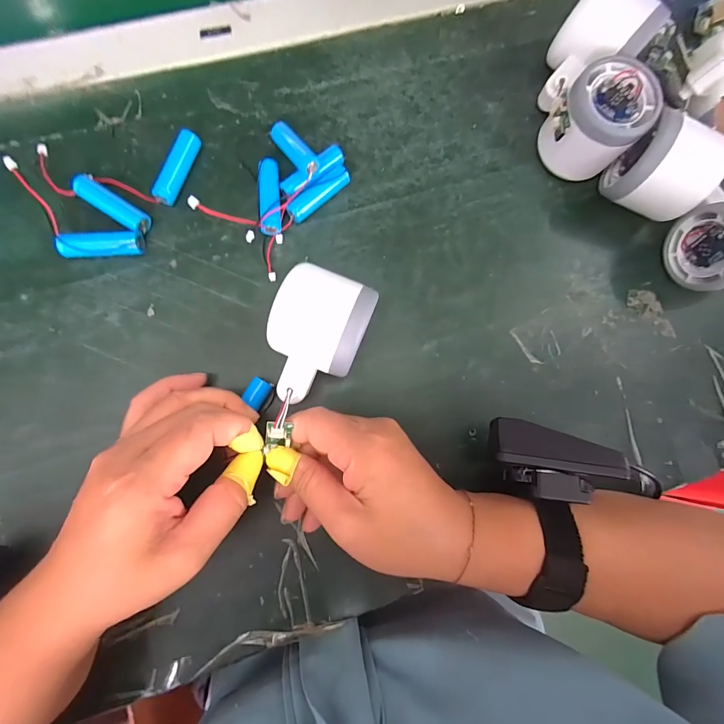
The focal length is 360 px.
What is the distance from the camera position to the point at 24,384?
23.9 cm

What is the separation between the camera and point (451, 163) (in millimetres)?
283

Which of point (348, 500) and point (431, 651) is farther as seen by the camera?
point (431, 651)

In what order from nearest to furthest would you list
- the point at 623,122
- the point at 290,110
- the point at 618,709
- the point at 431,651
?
1. the point at 618,709
2. the point at 431,651
3. the point at 623,122
4. the point at 290,110

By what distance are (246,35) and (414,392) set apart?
0.979 ft

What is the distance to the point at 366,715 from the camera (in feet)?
0.65

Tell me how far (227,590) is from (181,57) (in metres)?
0.38

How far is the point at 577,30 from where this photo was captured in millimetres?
257

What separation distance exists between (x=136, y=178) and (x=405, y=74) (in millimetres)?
220

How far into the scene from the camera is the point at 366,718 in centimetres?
19.8

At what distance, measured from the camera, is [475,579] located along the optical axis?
193 millimetres

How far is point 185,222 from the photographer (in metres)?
0.26

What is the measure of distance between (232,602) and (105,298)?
0.22 metres

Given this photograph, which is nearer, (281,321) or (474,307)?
(281,321)

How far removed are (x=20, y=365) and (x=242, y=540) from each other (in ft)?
0.61

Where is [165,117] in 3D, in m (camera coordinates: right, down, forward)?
(-0.143, -0.177, 0.264)

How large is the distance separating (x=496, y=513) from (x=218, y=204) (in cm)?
27.0

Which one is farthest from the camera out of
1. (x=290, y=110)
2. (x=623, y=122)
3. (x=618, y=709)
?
(x=290, y=110)

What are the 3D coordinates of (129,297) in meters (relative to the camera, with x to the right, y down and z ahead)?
(-0.160, -0.044, 0.251)

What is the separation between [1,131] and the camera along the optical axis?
251 mm

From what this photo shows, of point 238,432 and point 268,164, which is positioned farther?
point 268,164

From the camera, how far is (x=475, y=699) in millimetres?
190

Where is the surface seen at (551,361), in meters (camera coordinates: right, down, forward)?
(0.141, -0.001, 0.272)
